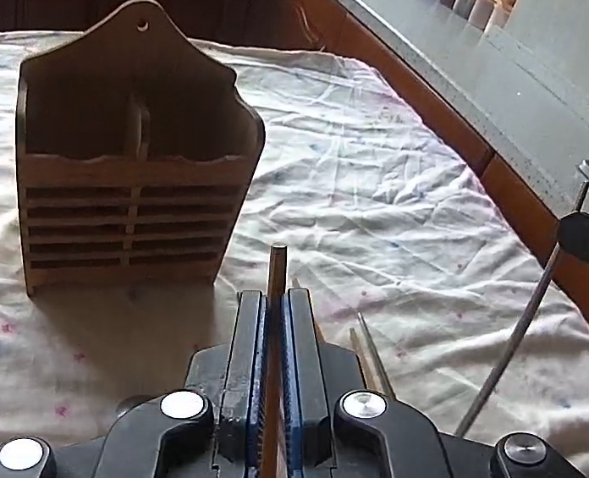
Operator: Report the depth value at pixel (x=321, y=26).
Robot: Around 105.1 cm.
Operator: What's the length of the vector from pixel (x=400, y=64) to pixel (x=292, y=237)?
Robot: Around 51.9 cm.
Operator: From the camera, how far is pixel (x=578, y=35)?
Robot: Around 83.8 cm.
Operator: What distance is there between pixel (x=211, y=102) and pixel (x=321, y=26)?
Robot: Around 80.4 cm.
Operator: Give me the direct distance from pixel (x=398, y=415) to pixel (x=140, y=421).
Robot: Around 3.9 cm.
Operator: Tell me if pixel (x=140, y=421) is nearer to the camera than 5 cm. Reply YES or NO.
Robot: NO.
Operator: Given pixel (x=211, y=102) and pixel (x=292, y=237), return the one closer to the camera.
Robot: Pixel (x=211, y=102).
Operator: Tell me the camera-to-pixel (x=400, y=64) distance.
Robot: Around 84.3 cm.
